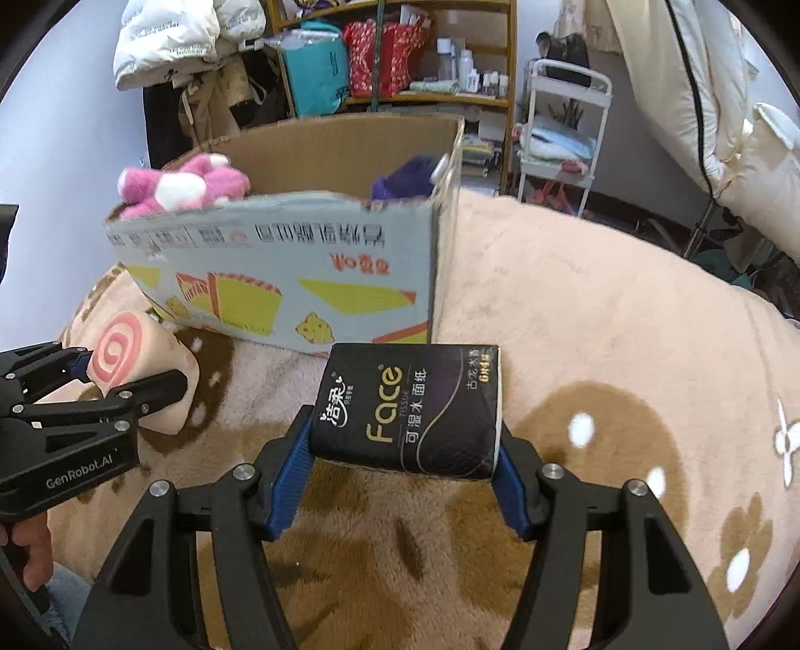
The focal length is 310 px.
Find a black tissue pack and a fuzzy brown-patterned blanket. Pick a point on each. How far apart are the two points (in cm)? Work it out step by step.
Black tissue pack: at (408, 410), depth ≈ 9.6 cm
Fuzzy brown-patterned blanket: at (624, 326), depth ≈ 19.2 cm
Gap in the image plane ≈ 17.5 cm
Depth gap = 19.2 - 9.6 = 9.6 cm
Total distance = sqrt(gap in the image plane^2 + depth gap^2) = sqrt(17.5^2 + 9.6^2) = 20.0 cm
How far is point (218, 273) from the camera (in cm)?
14.4
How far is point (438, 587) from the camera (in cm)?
11.4
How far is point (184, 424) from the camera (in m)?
0.17
